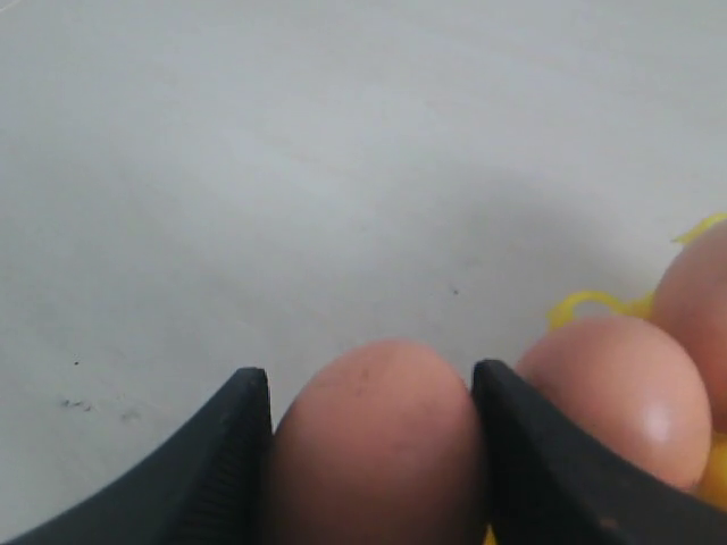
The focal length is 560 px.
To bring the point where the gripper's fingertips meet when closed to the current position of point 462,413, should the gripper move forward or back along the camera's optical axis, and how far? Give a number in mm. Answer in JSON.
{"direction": "back", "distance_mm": 20}

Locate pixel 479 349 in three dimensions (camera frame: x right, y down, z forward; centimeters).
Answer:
(4.1, 3.5, 19.6)

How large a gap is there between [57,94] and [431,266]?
0.273 m

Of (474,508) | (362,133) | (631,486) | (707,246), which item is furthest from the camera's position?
(362,133)

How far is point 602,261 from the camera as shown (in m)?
0.206

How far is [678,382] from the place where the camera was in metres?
0.109

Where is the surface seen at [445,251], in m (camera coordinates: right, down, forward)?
(0.034, 0.001, 0.223)

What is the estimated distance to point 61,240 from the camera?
0.273 m

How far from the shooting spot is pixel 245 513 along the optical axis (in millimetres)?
99

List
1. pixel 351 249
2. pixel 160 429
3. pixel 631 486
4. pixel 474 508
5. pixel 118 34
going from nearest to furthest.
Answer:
1. pixel 631 486
2. pixel 474 508
3. pixel 160 429
4. pixel 351 249
5. pixel 118 34

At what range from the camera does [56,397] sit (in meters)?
0.221

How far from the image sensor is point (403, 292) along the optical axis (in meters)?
0.216

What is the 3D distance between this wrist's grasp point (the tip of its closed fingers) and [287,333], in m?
0.101

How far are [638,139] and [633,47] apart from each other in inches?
2.42

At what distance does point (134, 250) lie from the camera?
25.9 cm

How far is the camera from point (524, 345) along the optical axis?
0.193 m

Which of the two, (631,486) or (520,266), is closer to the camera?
(631,486)

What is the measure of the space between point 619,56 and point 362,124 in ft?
0.410

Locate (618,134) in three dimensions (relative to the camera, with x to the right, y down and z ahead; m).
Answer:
(0.109, -0.049, 0.240)

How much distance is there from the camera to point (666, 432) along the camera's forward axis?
10.4 cm

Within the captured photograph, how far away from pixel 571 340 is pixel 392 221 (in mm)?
124

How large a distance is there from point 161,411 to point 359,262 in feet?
0.306

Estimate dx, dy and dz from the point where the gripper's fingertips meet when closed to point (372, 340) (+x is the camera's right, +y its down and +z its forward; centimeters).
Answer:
(0.2, 0.0, 8.7)

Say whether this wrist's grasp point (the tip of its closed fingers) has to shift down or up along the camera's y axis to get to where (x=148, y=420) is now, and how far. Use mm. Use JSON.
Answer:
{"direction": "down", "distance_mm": 29}

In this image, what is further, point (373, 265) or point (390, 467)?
point (373, 265)

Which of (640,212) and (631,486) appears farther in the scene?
(640,212)

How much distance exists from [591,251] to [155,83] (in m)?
0.264
